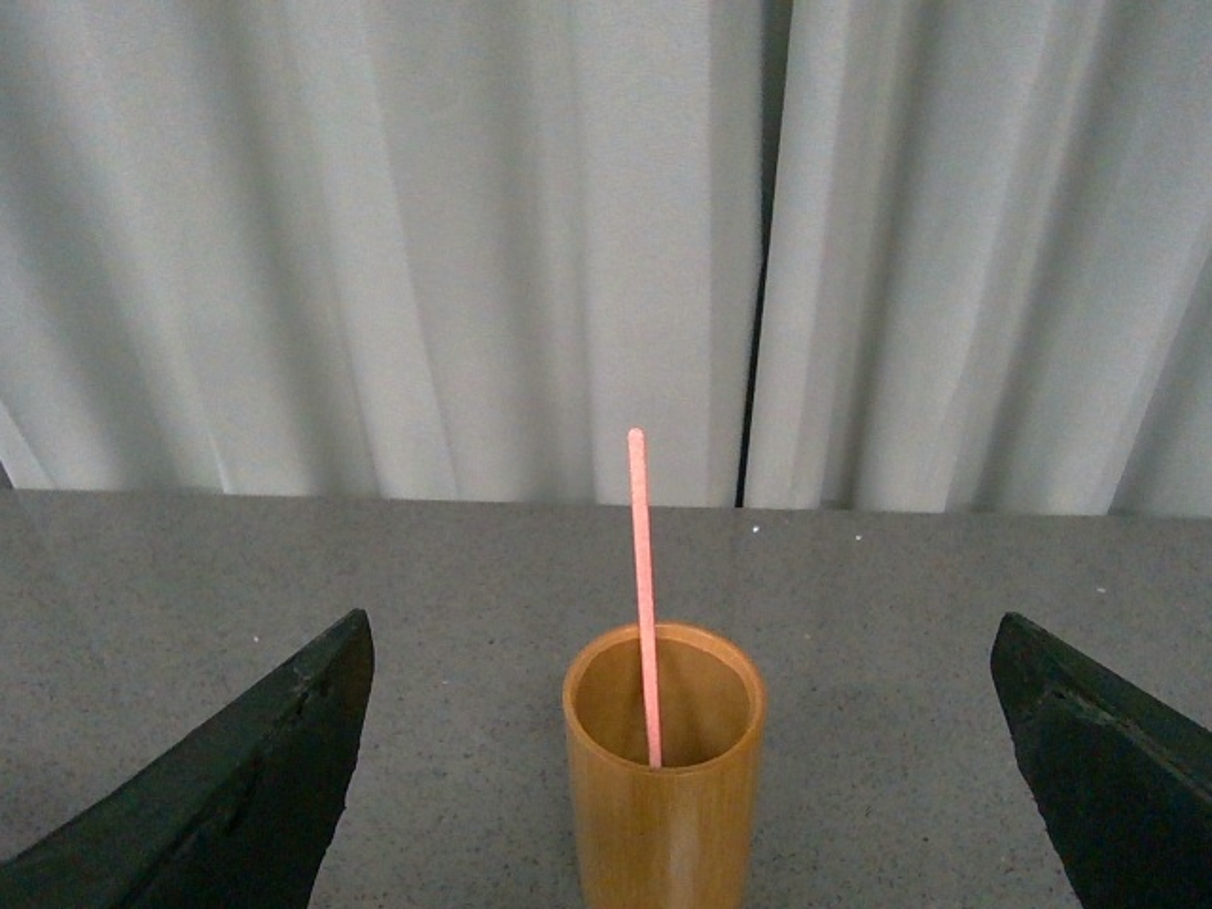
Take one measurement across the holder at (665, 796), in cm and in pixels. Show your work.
True size: about 7.2 cm
Edges: (570, 766), (758, 766)
Size in the image = 758 - 570 = 188 px
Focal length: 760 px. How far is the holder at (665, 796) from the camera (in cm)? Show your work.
Distance = focal length * true size / size in the image = 760 * 7.2 / 188 = 29.1 cm
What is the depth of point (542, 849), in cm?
37.9
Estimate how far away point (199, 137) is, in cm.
52.6
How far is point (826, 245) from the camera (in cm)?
52.1
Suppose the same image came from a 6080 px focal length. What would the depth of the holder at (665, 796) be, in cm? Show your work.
Distance = focal length * true size / size in the image = 6080 * 7.2 / 188 = 232.9 cm
